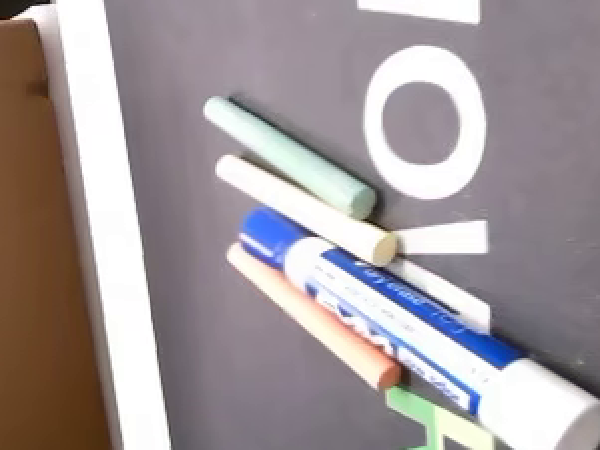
Query: Where in the image can you see a blue marker? Answer in JSON.
Result: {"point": [425, 343]}
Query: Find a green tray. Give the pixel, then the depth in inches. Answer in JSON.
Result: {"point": null, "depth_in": null}
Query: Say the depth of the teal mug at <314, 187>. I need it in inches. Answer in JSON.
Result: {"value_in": null}
